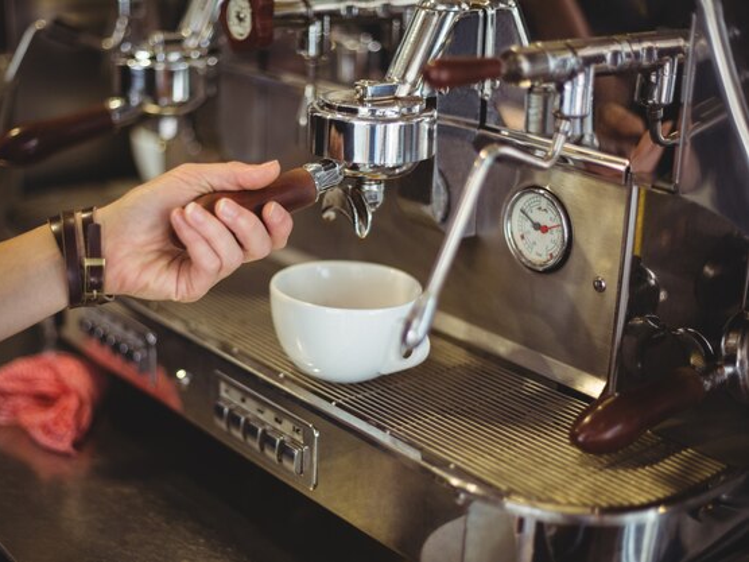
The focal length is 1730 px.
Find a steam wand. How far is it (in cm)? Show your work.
Pixel: (461, 220)
Opposite edges: (402, 349), (561, 117)
Size in the image = √((561 − 402)² + (349 − 117)²) = 281 px
Actual size ≈ 16.7 cm
Depth = focal length × actual size / size in the image = 1730 × 16.7 / 281 = 102.8 cm
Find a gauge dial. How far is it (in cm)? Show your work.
Pixel: (536, 228)
Opposite edges: (526, 188), (548, 270)
Size in the image = √((548 − 526)² + (270 − 188)²) = 85 px
Actual size ≈ 6.0 cm
Depth = focal length × actual size / size in the image = 1730 × 6.0 / 85 = 122.1 cm
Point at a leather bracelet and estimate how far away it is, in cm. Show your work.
Pixel: (81, 256)
Opposite edges: (70, 210), (90, 305)
Size in the image = √((90 − 70)² + (305 − 210)²) = 97 px
Actual size ≈ 6.8 cm
Depth = focal length × actual size / size in the image = 1730 × 6.8 / 97 = 121.3 cm
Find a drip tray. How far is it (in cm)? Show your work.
Pixel: (457, 413)
Opposite edges: (134, 303), (711, 485)
Size in the image = √((711 − 134)² + (485 − 303)²) = 605 px
Actual size ≈ 41.2 cm
Depth = focal length × actual size / size in the image = 1730 × 41.2 / 605 = 117.8 cm
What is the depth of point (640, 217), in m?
1.16
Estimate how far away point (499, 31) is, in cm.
119.7
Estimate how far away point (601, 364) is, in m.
1.21
